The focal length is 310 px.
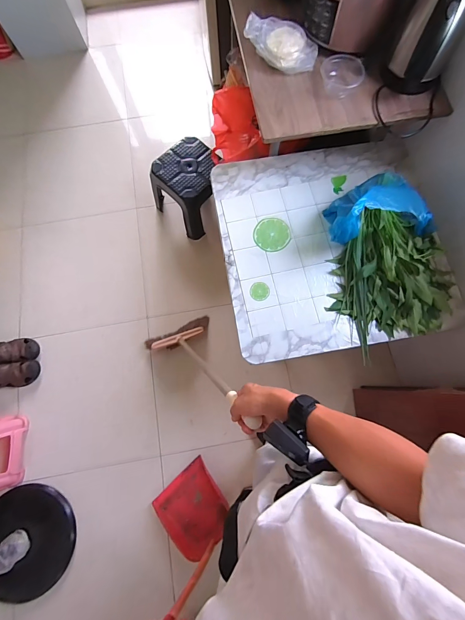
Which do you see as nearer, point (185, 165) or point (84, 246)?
point (185, 165)

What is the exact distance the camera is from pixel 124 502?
1.368m

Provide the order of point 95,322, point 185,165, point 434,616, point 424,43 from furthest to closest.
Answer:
1. point 95,322
2. point 185,165
3. point 424,43
4. point 434,616

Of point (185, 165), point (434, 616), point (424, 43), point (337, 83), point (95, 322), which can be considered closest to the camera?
point (434, 616)

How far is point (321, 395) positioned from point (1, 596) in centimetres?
149.3

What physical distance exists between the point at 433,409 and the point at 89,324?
1.386 m

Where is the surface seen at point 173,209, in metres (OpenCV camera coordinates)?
(-0.300, -0.519, 1.560)

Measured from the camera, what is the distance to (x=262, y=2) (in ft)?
2.926

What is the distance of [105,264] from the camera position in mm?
1492

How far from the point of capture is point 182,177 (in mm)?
1289

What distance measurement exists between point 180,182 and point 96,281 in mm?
624

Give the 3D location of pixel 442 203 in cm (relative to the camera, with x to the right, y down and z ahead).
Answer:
(64.2, -32.6, 91.1)

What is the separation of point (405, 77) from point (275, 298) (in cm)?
65.7

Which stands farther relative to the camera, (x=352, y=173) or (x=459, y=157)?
(x=352, y=173)

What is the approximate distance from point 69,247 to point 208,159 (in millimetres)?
823

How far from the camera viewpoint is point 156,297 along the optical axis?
57.73 inches

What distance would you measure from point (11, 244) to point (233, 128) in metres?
1.261

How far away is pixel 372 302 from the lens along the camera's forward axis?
2.801 feet

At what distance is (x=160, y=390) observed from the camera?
1363 millimetres

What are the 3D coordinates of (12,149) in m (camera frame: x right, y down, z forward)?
(-1.309, -0.959, 1.813)

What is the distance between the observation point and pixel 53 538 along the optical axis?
1371mm

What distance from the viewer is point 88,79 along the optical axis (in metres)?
1.858

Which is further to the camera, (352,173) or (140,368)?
(140,368)
